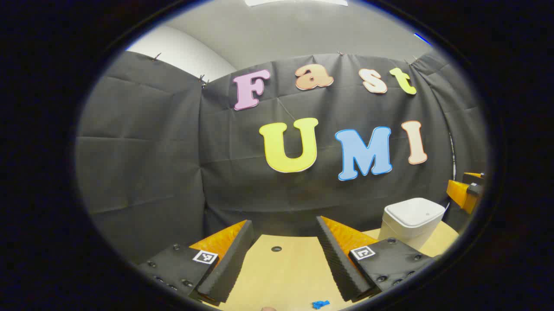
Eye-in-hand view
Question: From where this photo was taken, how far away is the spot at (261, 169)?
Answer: That's 79 centimetres.

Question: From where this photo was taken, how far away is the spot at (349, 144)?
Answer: That's 65 centimetres.

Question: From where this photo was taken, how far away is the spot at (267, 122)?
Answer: That's 79 centimetres.

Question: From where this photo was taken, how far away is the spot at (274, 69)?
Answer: That's 77 centimetres.

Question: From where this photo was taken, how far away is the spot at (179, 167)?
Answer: That's 73 centimetres.

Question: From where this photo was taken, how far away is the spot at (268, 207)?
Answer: That's 78 centimetres.

